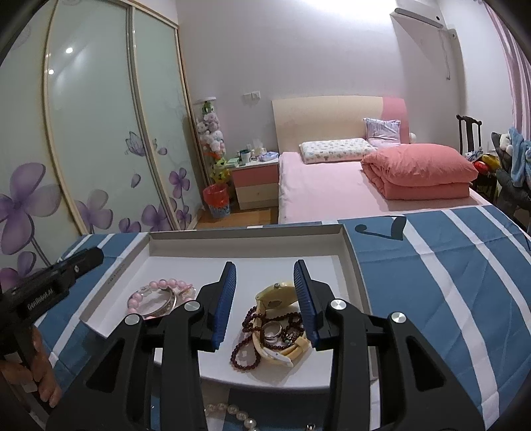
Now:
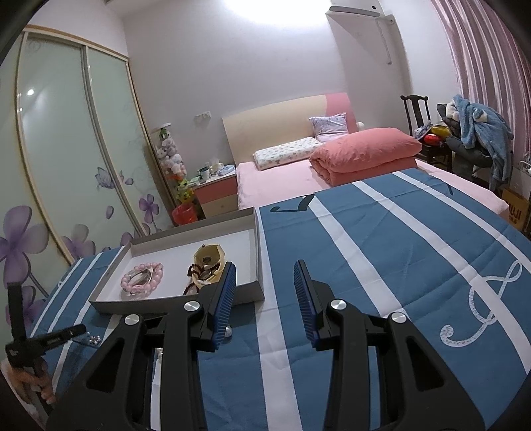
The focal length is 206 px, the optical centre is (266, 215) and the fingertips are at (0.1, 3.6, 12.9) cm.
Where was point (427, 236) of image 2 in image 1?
[519, 302]
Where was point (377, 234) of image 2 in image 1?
[484, 293]
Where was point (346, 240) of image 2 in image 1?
[457, 298]
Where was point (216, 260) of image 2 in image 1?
[288, 304]
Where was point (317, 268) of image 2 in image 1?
[434, 338]
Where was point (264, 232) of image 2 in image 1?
[360, 267]
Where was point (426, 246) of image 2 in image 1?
[519, 315]
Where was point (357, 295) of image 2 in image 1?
[469, 378]
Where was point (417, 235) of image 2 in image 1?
[512, 300]
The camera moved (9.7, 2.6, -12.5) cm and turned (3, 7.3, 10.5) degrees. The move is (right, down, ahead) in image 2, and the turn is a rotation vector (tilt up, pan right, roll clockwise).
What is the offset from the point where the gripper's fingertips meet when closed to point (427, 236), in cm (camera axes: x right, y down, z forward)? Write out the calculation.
In image 1: (519, 302)
Lens distortion: too large to triangulate
Depth: about 23.6 cm
Right of the camera: about 24.2 cm
Down from the camera: about 3.2 cm
From the fingertips = (right, down, depth) - fingertips = (24.2, 3.2, 23.6) - (0.1, 3.6, 12.9) = (24.1, -0.4, 10.7) cm
Would the fingertips close on that exact spot? no
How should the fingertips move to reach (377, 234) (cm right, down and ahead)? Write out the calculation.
In image 1: (484, 293)
Lens distortion: too large to triangulate
Depth: about 28.1 cm
Right of the camera: about 17.1 cm
Down from the camera: about 2.9 cm
From the fingertips = (right, down, depth) - fingertips = (17.1, 2.9, 28.1) - (0.1, 3.6, 12.9) = (17.0, -0.7, 15.2) cm
Would the fingertips close on that exact spot? no
